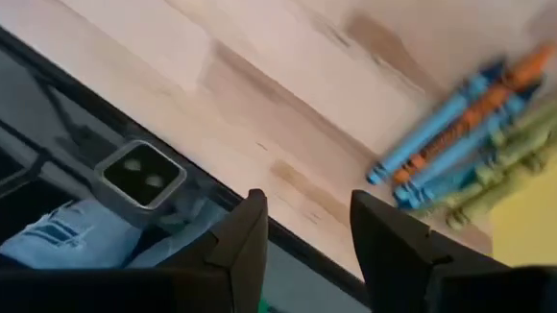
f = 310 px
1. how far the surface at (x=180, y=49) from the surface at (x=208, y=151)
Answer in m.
0.072 meters
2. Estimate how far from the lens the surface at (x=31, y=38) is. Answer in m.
0.227 meters
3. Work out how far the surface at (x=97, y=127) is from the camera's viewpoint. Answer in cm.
23.1 centimeters
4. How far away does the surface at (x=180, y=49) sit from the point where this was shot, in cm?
19.2 centimeters
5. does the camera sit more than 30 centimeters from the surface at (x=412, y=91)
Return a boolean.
false
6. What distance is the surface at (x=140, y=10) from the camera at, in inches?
7.3 inches
